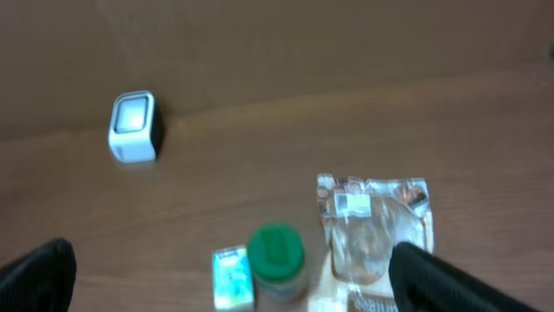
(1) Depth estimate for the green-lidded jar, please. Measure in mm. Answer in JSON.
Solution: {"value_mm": 359}
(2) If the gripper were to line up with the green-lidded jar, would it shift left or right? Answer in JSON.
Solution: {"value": "right"}
